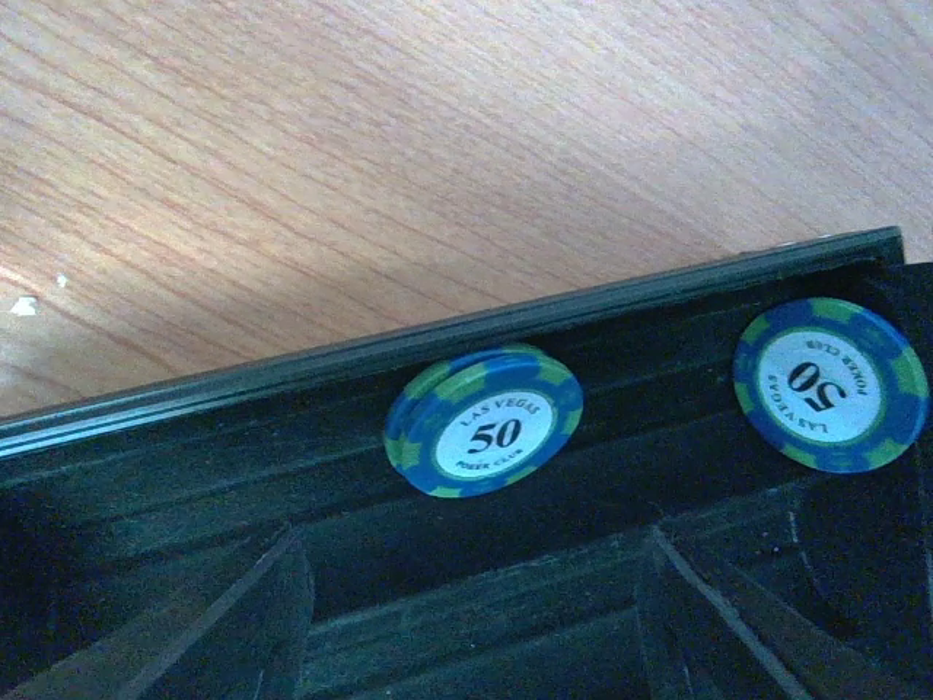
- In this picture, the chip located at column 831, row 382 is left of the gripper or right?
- Right.
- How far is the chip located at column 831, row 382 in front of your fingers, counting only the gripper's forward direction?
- It's 4 centimeters.
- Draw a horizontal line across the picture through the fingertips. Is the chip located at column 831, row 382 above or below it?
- The chip located at column 831, row 382 appears above the fingertips in the picture.
